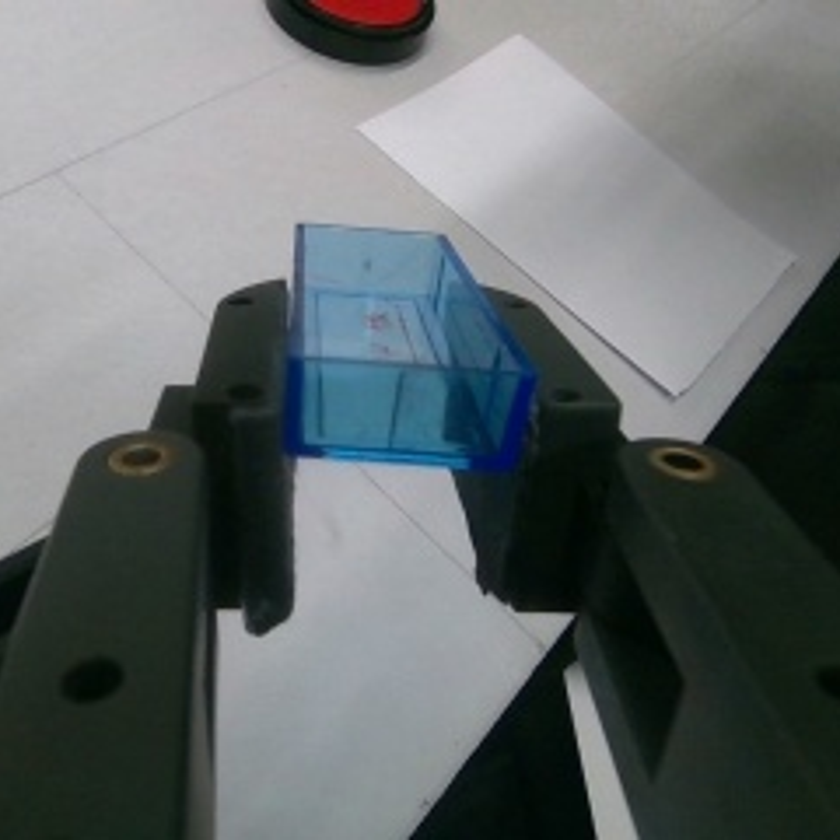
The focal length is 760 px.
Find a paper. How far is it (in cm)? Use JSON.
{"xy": [516, 148], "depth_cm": 29.1}
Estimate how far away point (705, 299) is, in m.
0.27
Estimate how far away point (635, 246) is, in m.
0.28
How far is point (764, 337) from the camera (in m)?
0.27
